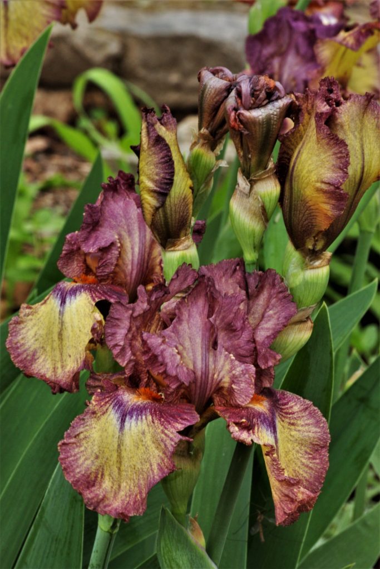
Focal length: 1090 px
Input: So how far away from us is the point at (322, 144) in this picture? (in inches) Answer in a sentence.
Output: I'd say 15.1 inches.
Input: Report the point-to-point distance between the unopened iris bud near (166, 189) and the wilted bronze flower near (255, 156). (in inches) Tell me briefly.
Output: 1.3 inches or so.
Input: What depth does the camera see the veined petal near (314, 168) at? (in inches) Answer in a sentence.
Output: I'd estimate 15.2 inches.
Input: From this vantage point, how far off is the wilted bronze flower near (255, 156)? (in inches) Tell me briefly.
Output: 15.4 inches, roughly.
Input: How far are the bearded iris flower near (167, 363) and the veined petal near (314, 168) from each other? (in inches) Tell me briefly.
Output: 3.4 inches
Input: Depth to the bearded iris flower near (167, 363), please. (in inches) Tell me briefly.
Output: Looks like 14.9 inches.
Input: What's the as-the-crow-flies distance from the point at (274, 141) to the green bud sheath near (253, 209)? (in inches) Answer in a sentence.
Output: I get 1.0 inches.
